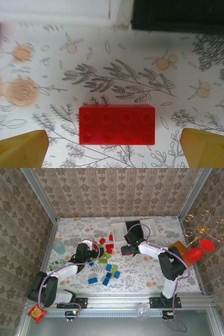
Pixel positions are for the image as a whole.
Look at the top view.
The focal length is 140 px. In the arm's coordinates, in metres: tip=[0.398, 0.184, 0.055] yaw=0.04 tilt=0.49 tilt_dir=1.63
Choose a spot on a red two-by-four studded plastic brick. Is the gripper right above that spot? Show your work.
Red two-by-four studded plastic brick: at (117, 124)
Going straight down, the gripper lands at: (114, 129)
Gap right in the image ≈ 0.002 m
Gap up in the image ≈ 0.003 m
Image right, in the arm's axes = (cos(yaw), sin(yaw)) = (cos(0.04), sin(0.04)) = (0.999, 0.040)
Image up, in the arm's axes = (-sin(yaw), cos(yaw)) = (-0.040, 0.999)
Move = gap right * image right + gap up * image up = 0.002 * (0.999, 0.040) + 0.003 * (-0.040, 0.999) = (0.002, 0.003) m
New position = tip + move = (0.398, 0.184) + (0.002, 0.003) = (0.400, 0.187) m
Distance to move = sqrt(0.002^2 + 0.003^2) = 0.004 m
Lined up (within 0.02 m)? 0.004 < 0.02, so yes
